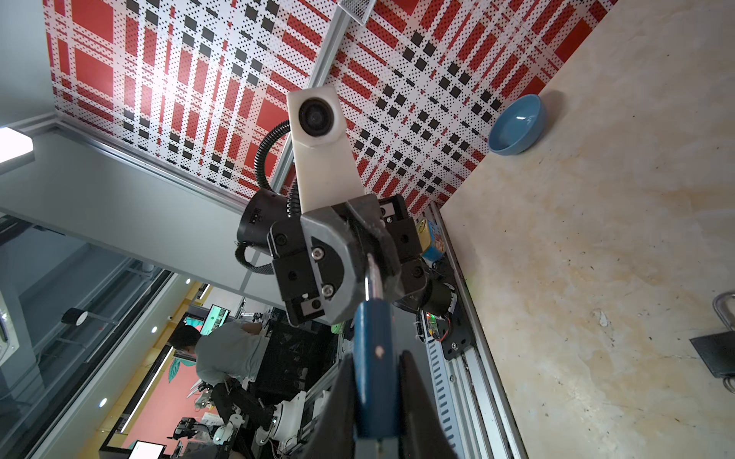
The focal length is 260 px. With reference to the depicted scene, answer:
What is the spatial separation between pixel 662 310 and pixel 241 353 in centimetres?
269.0

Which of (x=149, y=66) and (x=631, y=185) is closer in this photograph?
(x=631, y=185)

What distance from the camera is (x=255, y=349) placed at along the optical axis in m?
2.331

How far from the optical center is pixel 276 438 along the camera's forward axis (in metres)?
0.865

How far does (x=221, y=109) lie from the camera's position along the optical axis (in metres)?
0.620

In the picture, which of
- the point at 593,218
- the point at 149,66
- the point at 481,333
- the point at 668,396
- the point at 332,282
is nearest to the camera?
the point at 332,282

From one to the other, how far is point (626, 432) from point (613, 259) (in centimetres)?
16.9

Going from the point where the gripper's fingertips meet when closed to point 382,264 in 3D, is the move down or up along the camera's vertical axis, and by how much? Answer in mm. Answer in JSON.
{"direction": "up", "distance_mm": 35}

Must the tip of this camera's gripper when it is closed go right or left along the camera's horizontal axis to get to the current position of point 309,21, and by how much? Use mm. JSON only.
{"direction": "left", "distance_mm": 129}

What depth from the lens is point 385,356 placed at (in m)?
0.076

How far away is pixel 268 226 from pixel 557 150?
48.3cm

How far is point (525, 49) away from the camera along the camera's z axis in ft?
1.827

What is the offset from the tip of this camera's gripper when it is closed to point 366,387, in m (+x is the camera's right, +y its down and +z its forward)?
(-0.001, -0.008, -0.023)

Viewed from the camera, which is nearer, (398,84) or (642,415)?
(642,415)

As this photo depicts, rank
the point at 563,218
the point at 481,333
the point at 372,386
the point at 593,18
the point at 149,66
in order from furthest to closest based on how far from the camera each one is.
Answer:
the point at 149,66 > the point at 593,18 > the point at 481,333 > the point at 563,218 > the point at 372,386

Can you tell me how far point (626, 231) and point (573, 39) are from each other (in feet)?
1.508

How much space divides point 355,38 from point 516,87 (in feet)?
1.248

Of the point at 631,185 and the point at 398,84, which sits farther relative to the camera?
the point at 398,84

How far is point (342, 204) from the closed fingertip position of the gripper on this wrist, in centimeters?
10.2

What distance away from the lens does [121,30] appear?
531mm

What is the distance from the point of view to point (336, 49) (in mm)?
534

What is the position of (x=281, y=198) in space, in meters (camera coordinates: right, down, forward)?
(-0.089, -0.024, 0.253)

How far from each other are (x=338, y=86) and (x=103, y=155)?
65.6 centimetres

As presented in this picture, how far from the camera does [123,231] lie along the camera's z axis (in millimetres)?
816

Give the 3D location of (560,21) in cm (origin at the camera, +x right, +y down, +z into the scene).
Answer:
(38.6, -39.3, 52.9)

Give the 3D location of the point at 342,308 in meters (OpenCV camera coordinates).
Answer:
(-0.016, 0.040, 0.132)

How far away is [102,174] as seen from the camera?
711mm
